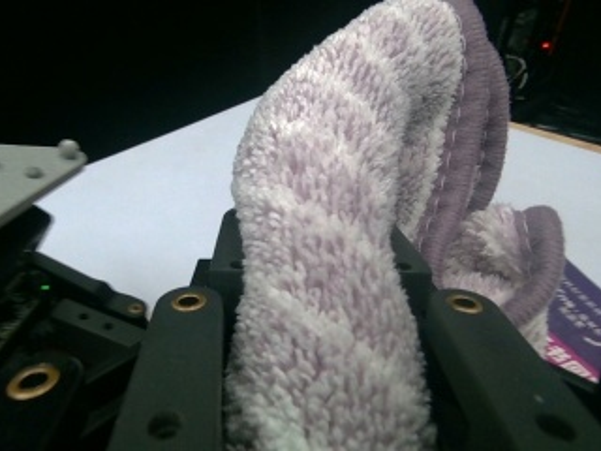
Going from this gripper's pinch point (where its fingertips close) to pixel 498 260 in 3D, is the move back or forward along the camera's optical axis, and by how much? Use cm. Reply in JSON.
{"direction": "forward", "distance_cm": 5.5}

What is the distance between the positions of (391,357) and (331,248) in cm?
2.1

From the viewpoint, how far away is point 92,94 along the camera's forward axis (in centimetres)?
98.8

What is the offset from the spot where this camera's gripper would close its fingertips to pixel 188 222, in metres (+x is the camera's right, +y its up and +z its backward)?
(-0.092, 0.009, -0.214)

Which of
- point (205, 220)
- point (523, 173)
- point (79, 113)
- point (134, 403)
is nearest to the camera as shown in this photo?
point (134, 403)

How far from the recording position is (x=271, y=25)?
132.6 cm

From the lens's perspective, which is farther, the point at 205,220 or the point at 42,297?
the point at 205,220

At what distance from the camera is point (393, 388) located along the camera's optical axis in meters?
0.067

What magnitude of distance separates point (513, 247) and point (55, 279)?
181mm

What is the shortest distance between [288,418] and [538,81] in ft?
6.485

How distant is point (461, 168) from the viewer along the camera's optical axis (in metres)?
0.143

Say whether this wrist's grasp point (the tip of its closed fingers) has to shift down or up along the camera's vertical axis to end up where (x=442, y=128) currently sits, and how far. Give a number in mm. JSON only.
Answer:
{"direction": "up", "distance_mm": 36}

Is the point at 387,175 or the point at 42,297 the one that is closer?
the point at 387,175

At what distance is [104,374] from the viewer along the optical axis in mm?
67

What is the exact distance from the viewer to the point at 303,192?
0.262 ft

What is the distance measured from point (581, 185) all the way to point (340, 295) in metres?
0.358

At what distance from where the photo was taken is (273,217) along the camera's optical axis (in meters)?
0.079

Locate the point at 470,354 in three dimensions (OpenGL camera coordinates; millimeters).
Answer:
(25, -19, -63)

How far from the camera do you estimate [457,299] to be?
7.8 cm

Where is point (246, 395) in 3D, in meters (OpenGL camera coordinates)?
(-0.009, -0.028, -0.066)

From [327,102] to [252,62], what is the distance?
134.4cm

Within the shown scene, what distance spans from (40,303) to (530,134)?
1.443 ft

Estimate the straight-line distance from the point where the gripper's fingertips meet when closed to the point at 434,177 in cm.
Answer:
5.6

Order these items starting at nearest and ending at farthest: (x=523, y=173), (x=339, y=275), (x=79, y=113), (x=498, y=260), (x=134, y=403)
(x=134, y=403) < (x=339, y=275) < (x=498, y=260) < (x=523, y=173) < (x=79, y=113)

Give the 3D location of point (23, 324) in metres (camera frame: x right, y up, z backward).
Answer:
(-0.095, -0.034, -0.132)

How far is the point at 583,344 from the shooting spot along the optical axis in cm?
22.3

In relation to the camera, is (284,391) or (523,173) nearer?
(284,391)
